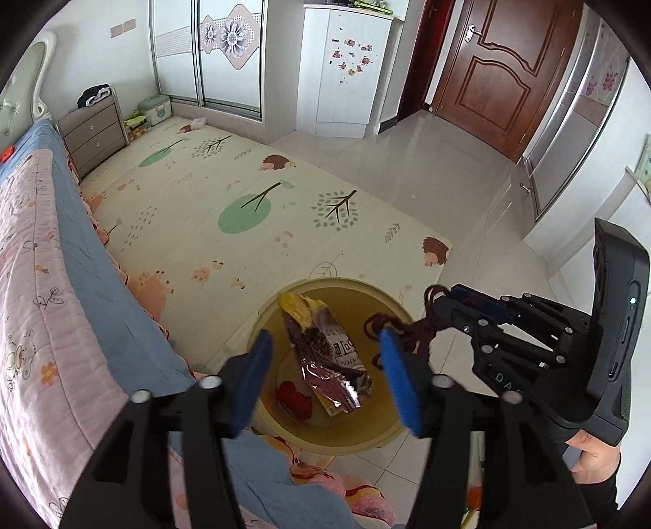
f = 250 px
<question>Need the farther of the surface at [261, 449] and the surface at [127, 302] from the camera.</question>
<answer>The surface at [127, 302].</answer>
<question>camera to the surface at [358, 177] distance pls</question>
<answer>104.5 centimetres.</answer>
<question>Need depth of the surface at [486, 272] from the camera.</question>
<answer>85.9 centimetres.</answer>
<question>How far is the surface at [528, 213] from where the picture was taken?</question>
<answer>109.1 centimetres.</answer>
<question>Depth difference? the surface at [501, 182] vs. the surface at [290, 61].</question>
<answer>46.3 centimetres.</answer>
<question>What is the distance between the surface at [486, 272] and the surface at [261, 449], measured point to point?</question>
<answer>97.1 centimetres.</answer>
